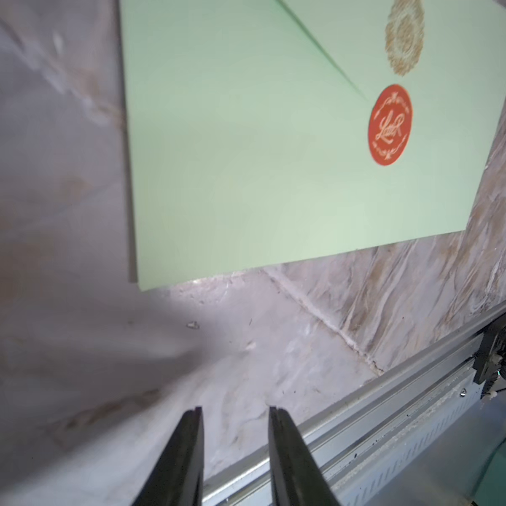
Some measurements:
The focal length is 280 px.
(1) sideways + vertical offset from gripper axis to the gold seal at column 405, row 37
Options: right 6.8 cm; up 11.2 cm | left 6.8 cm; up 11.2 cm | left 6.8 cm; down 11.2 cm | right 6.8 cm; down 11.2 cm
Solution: right 6.8 cm; up 11.2 cm
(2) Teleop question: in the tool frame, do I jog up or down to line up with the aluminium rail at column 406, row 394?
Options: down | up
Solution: down
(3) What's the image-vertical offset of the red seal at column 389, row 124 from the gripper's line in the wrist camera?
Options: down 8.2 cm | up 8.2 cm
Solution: up 8.2 cm
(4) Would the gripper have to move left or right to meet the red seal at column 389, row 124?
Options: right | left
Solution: right
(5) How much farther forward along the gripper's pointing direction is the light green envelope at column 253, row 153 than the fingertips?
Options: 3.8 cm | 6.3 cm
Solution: 3.8 cm
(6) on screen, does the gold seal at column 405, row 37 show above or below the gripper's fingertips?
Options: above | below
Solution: above
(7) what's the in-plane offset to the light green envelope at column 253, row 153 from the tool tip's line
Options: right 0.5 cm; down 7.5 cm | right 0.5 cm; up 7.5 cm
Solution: right 0.5 cm; up 7.5 cm
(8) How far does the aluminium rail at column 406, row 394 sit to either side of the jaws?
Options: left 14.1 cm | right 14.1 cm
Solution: right 14.1 cm
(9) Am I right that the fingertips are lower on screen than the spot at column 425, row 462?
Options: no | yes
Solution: no
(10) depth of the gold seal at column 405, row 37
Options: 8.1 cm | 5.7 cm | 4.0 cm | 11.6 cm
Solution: 11.6 cm
